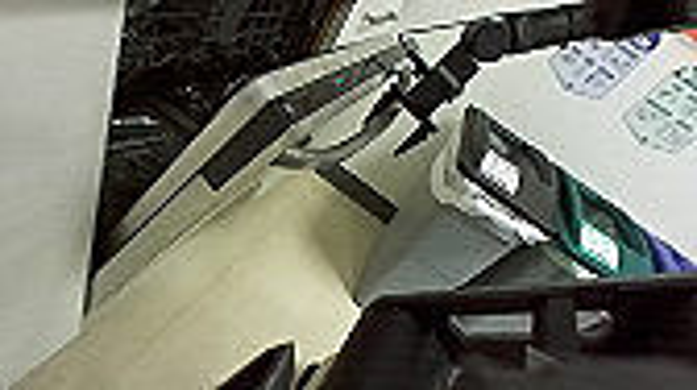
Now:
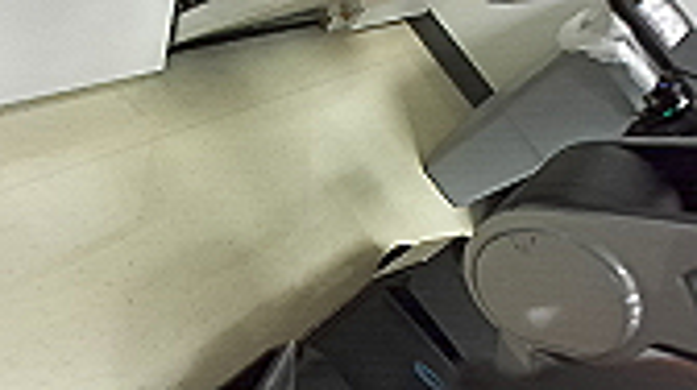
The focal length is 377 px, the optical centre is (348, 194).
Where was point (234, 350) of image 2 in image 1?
out of view
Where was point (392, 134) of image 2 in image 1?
[317, 277]
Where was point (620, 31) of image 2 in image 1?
[474, 191]
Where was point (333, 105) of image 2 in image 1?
[256, 268]
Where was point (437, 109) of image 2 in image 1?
[352, 235]
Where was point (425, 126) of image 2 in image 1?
[345, 256]
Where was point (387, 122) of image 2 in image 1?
[310, 265]
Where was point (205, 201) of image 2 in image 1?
out of view
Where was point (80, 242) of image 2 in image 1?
out of view
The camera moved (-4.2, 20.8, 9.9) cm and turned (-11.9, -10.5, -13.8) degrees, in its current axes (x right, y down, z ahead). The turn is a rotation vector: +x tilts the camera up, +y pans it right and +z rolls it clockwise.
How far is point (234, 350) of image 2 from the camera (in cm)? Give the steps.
Same point in image 1: out of view, so can't triangulate
Depth by eye ≈ 73.5 cm
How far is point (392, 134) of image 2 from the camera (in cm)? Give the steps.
Same point in image 1: (317, 277)
Lens distortion: small
Without the rotation = (317, 277) rotated by (11.9, 10.5, 13.8) degrees = (377, 197)
Shift in y = 197 - 134 = 63 px
Pixels from centre = 197 - 194 = 3 px
Depth = (focal length × move down - pixels from centre × move ahead) / shift = (377 × 20.8 - 3 × 9.9) / 63 = (7841.6 - 29.7) / 63 = 7811.9 / 63 = 124.0 cm
